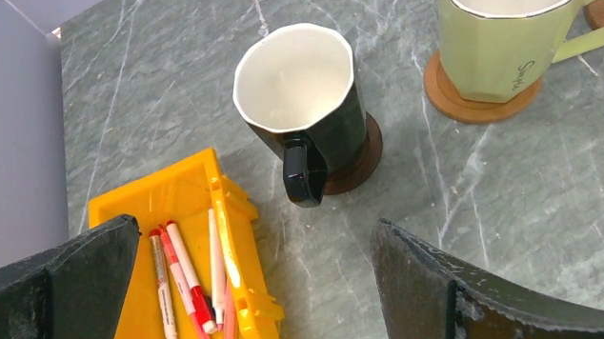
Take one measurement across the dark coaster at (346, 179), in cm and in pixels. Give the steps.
Physical size ≈ 6.9 cm
Edge pixels: (339, 193), (379, 128)
Size in pixels = √((379 - 339)² + (193 - 128)²) = 76 px
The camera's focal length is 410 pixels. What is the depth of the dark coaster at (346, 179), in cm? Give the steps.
Depth = focal length × physical size / size in pixels = 410 × 6.9 / 76 = 37.2 cm
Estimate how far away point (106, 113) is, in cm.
49.4
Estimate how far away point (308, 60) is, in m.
0.291
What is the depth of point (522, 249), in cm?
29.0
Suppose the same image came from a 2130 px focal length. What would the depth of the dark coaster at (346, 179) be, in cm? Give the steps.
Depth = focal length × physical size / size in pixels = 2130 × 6.9 / 76 = 193.4 cm
